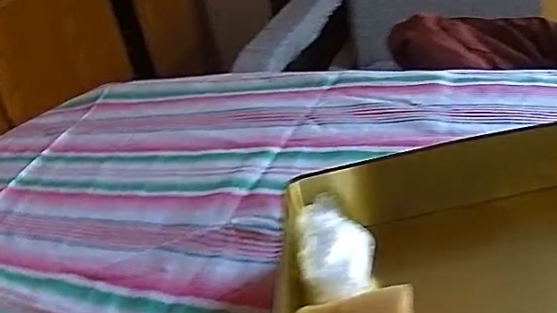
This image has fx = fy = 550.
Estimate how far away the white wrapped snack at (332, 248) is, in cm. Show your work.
True span ≈ 4.5 cm
Opposite edges: (297, 251), (375, 246)
Apparent span = √((375 − 297)² + (251 − 246)²) = 78 px
Depth = focal length × true span / apparent span = 550 × 4.5 / 78 = 31.7 cm
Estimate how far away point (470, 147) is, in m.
0.353
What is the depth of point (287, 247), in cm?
30.7
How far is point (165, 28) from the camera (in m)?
1.239
